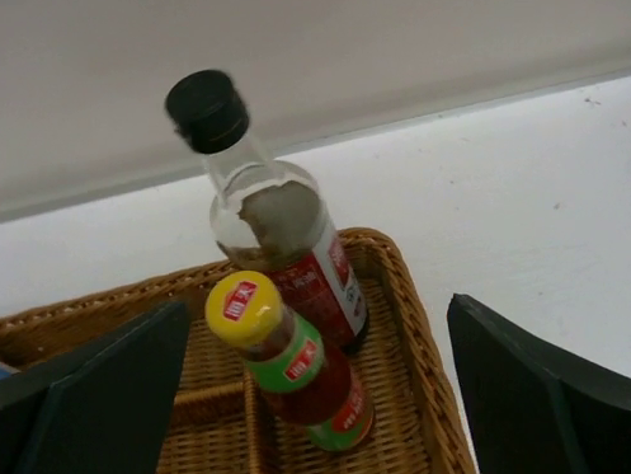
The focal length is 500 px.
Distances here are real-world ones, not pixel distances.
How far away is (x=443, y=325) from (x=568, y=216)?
15.0cm

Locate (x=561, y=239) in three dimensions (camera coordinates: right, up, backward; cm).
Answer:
(20.9, -0.2, -41.4)

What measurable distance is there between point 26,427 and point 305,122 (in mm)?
511

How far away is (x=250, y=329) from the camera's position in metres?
0.211

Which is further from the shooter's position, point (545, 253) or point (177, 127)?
point (545, 253)

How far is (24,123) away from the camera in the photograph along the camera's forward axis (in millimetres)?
528

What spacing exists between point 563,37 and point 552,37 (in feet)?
0.036

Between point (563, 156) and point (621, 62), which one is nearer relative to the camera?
point (563, 156)

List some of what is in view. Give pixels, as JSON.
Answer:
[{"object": "tall clear bottle", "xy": [269, 221]}]

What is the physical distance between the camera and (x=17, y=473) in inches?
2.83

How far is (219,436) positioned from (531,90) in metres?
0.459

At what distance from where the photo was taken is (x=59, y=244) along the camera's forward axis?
553 millimetres

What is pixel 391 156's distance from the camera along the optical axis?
51.3 cm

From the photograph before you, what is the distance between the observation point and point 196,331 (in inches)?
17.36

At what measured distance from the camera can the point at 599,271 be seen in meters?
0.391

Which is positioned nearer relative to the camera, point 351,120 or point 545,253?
point 545,253

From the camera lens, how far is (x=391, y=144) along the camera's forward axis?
523mm

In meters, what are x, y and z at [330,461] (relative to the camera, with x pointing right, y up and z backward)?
(0.011, -0.160, -0.351)
